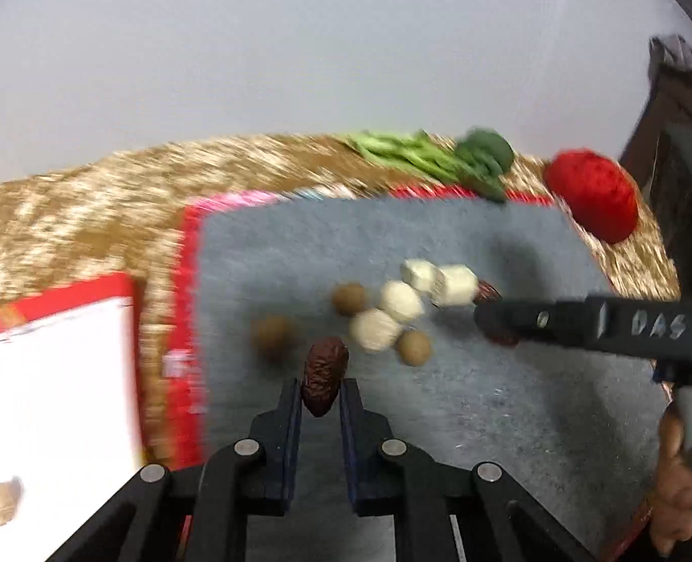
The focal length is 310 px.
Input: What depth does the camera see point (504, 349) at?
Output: Maybe 205 mm.
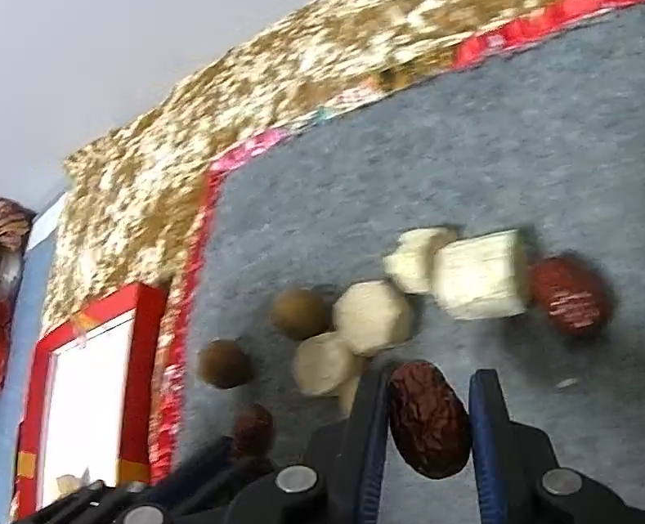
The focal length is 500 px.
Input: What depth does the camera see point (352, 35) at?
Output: Maybe 271 mm.
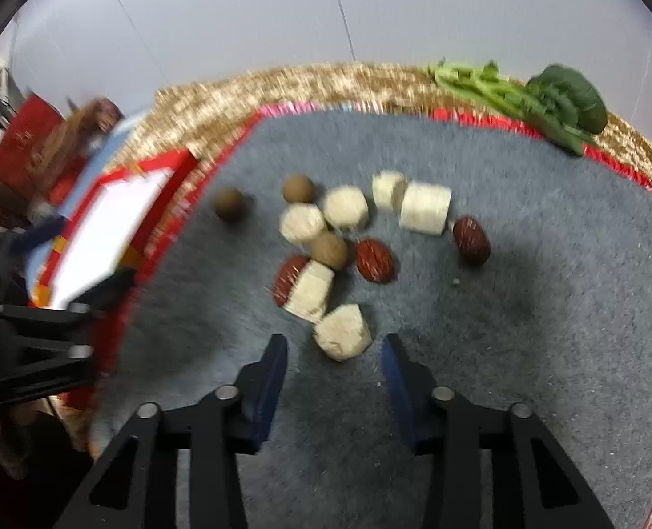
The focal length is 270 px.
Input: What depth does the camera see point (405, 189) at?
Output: Maybe 152 mm.
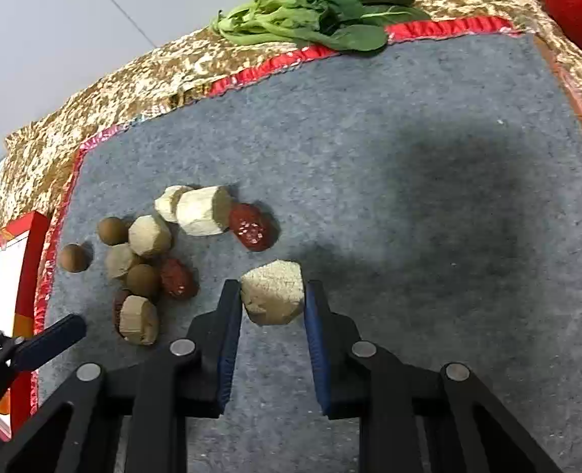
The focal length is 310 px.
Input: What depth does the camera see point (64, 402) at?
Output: Maybe 53 mm.
